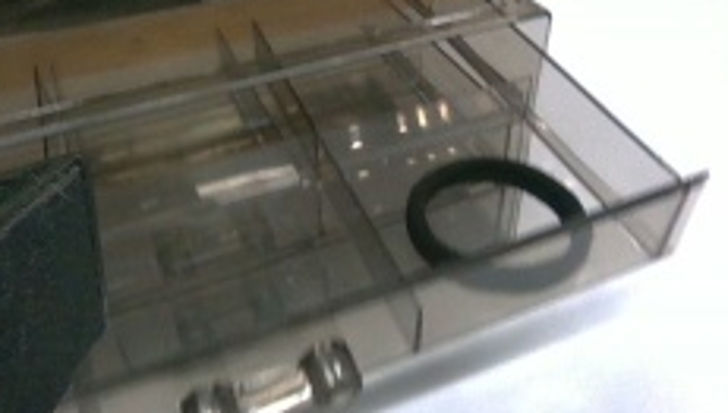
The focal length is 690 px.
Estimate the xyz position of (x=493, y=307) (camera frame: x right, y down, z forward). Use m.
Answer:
(0.032, 0.024, 0.169)

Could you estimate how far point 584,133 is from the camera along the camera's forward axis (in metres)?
0.197

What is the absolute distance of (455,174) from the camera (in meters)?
0.199

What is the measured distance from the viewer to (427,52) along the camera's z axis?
8.20 inches

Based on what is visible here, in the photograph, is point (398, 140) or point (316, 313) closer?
point (316, 313)

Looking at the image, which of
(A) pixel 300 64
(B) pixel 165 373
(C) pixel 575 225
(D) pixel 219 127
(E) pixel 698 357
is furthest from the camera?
(E) pixel 698 357

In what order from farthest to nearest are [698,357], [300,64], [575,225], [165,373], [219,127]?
[698,357]
[219,127]
[300,64]
[575,225]
[165,373]

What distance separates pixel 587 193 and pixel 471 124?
0.047 metres

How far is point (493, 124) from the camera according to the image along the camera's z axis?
0.747 ft

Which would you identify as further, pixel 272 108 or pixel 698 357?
pixel 698 357

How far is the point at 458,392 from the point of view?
0.234 m

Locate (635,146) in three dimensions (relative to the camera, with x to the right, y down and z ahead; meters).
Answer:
(0.071, -0.016, 0.178)

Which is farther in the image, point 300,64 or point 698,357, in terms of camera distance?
point 698,357

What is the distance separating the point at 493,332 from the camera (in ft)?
0.826

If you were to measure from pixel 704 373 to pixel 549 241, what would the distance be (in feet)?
0.396

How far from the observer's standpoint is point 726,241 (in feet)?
0.926

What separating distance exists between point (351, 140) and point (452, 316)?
0.079 metres

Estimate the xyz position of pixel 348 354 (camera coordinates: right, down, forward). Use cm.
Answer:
(-0.3, 3.1, 14.7)

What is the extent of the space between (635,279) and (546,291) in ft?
0.368

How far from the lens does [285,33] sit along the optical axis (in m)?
0.307

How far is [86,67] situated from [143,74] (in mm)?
22

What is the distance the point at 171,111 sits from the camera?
18.3 cm

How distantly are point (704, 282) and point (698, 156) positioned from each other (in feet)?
0.269
